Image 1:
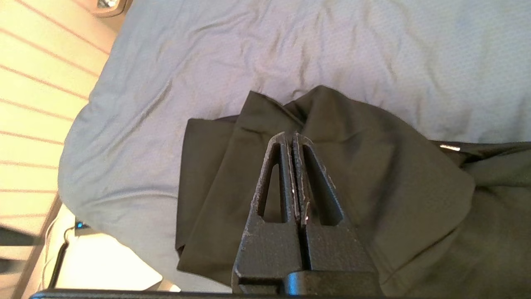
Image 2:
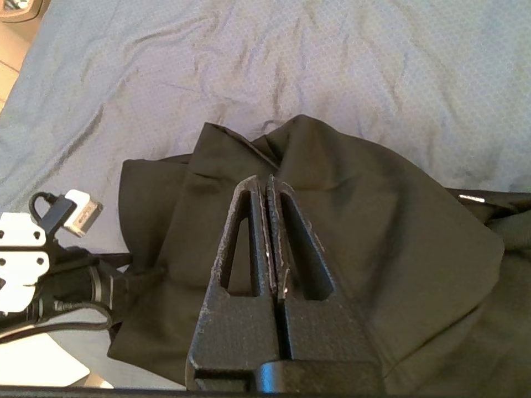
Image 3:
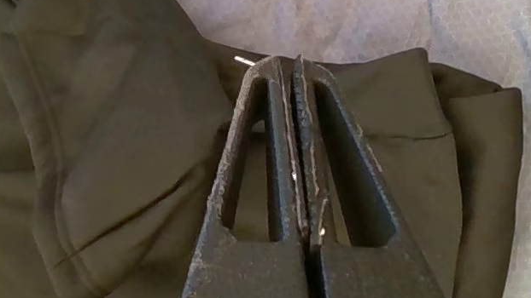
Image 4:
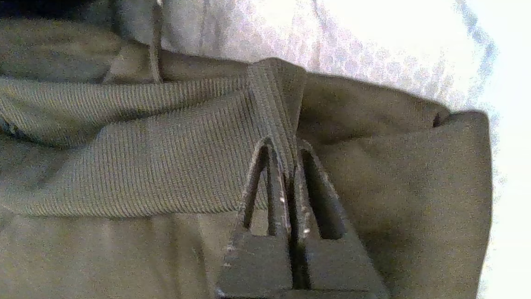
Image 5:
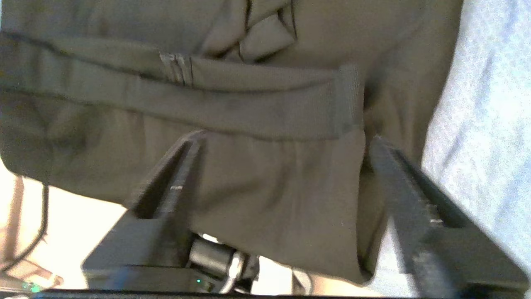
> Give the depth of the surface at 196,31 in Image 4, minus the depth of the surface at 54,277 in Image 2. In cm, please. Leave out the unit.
-11.2
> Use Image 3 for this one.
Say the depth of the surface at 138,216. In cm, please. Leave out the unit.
36.4
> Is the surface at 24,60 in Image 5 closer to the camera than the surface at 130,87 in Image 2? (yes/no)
Yes
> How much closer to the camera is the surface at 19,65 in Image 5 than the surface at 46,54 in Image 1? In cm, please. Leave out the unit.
70.3
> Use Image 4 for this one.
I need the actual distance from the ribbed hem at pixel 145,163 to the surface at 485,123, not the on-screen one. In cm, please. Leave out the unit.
14.6
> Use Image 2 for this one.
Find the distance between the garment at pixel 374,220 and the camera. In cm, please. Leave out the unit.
33.5
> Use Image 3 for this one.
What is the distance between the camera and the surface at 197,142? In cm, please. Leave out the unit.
36.0
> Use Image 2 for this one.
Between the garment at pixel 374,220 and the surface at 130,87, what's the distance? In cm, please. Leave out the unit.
41.2
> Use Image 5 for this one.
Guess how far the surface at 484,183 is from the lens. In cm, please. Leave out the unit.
26.0
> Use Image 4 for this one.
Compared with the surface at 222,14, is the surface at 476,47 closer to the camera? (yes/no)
Yes
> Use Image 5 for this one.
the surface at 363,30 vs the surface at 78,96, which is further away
surface at 78,96
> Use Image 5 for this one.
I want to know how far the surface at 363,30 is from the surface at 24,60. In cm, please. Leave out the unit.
42.7
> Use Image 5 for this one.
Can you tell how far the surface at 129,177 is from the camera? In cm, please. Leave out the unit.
34.8
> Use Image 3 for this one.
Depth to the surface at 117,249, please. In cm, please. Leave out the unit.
36.1
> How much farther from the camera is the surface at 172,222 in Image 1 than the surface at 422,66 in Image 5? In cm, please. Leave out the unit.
24.4
